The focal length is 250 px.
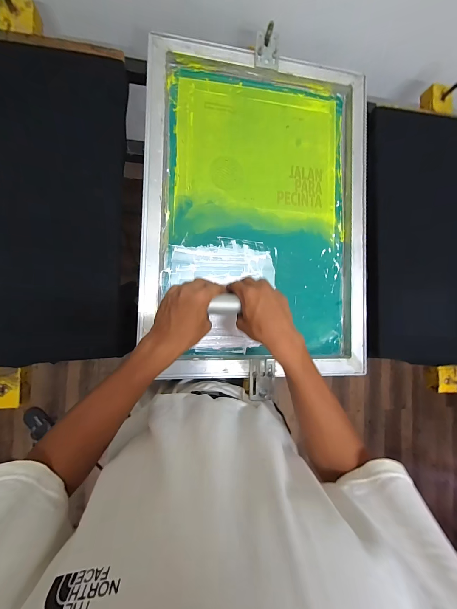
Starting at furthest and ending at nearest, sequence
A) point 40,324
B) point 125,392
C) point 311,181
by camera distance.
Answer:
point 311,181 → point 40,324 → point 125,392

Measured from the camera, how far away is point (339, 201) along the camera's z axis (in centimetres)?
57.2

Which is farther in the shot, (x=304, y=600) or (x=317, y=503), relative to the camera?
(x=317, y=503)

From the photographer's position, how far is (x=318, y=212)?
564 mm

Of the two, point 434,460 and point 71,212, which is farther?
point 434,460

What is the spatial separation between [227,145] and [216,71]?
0.155m

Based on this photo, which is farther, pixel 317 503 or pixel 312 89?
pixel 312 89

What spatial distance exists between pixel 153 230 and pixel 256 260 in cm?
21.4

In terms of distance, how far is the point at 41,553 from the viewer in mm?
212

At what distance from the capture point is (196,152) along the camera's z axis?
52.5 centimetres

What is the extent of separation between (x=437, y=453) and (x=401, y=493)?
1926 millimetres

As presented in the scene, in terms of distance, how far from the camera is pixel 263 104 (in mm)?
549

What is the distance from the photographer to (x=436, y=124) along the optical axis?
0.684 metres

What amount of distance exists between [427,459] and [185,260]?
2.044 meters

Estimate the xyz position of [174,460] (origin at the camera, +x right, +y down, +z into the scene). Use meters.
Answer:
(-0.053, 0.153, 0.249)

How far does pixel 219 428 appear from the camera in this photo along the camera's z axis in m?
0.319

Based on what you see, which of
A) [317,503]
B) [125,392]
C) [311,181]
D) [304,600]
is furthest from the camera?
[311,181]

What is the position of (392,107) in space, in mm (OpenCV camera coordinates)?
(395, -475, 614)

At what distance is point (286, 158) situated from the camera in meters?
0.553

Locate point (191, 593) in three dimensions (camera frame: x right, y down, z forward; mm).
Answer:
(-22, 171, 150)

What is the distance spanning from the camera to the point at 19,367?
474mm

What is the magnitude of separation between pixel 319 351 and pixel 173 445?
38.1 centimetres

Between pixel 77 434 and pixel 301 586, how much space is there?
0.259 metres
